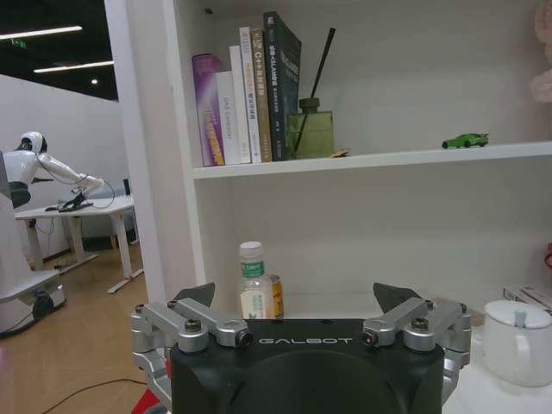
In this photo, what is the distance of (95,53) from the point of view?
569.9cm

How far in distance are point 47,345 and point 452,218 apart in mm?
2483

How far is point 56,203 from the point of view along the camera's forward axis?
402.3 centimetres

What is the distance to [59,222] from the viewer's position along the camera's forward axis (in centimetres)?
416.8

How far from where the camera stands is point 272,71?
0.602 metres

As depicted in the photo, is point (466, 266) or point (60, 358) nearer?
point (466, 266)

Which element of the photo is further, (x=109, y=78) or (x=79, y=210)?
(x=109, y=78)

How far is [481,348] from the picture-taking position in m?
0.584

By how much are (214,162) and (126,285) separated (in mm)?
2845

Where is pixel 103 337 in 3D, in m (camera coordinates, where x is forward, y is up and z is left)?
(2.206, -0.833, 1.133)

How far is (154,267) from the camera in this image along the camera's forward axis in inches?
35.70

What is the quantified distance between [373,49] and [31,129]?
4.246 meters

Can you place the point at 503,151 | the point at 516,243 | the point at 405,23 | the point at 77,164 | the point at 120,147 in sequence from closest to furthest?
the point at 503,151
the point at 405,23
the point at 516,243
the point at 77,164
the point at 120,147

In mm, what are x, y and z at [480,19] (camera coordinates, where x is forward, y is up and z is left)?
(712, 404, -432)

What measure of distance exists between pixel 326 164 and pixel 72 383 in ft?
6.375

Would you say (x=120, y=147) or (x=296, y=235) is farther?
(x=120, y=147)

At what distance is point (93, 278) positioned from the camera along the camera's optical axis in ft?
10.956

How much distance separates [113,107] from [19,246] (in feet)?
10.650

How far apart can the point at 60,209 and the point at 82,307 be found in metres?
0.921

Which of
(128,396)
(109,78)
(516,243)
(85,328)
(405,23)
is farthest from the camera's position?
(109,78)

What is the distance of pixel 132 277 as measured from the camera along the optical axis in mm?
3223

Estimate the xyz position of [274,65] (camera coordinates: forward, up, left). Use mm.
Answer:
(600, 256, 3)

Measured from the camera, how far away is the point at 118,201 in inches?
137.94
